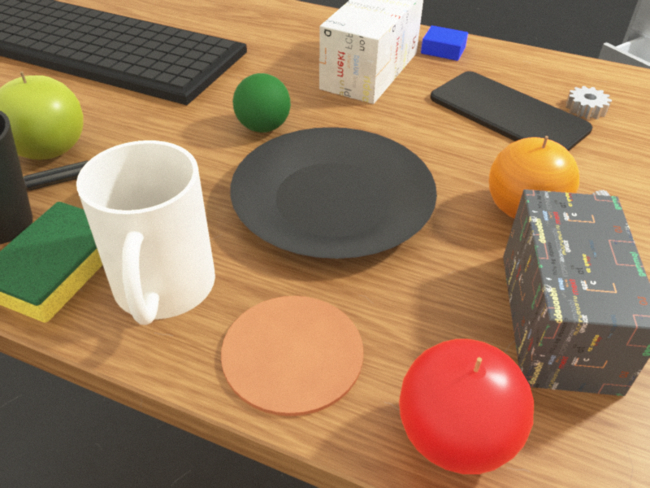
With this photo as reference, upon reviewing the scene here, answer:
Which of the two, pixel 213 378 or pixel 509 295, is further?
pixel 509 295

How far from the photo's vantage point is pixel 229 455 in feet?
3.755

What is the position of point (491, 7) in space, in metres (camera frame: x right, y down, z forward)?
(0.691, -0.981, 2.572)

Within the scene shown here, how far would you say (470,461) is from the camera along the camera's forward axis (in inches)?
13.06

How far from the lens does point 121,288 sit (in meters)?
0.434

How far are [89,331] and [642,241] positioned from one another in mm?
443

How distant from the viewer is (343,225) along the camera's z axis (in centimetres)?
51.8

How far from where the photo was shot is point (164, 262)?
16.26 inches

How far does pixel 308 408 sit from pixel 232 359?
0.064 metres

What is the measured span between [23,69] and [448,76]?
0.484 metres

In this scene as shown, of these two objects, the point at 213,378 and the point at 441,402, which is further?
the point at 213,378

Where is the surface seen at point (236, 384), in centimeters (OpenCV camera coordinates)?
(-5.8, 9.2, 40.6)

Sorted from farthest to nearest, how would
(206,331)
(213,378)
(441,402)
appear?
1. (206,331)
2. (213,378)
3. (441,402)

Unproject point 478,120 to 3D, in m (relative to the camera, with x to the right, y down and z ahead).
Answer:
(0.158, -0.126, 0.634)

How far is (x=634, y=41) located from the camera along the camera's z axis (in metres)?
1.542

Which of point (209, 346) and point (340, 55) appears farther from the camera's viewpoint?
point (340, 55)

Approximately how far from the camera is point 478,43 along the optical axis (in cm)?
76.7

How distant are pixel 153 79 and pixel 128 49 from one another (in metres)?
0.076

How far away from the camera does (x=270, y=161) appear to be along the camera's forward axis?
0.567m

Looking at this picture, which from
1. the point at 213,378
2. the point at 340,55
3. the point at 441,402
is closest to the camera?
the point at 441,402

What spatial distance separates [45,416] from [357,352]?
989 millimetres

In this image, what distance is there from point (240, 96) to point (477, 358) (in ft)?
1.166

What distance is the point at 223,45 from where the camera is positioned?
0.718 meters
